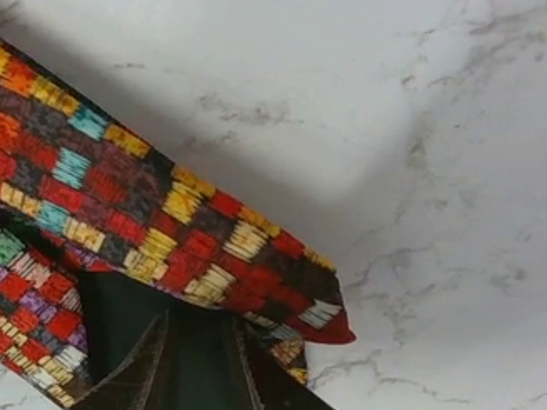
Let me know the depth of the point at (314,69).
0.118 m.
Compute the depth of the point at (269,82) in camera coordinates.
0.120 m.
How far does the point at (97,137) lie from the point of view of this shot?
0.121 m.
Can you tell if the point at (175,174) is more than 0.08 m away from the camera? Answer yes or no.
Yes.
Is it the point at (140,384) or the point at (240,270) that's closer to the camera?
The point at (140,384).
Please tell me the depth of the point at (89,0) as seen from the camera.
0.116 m.
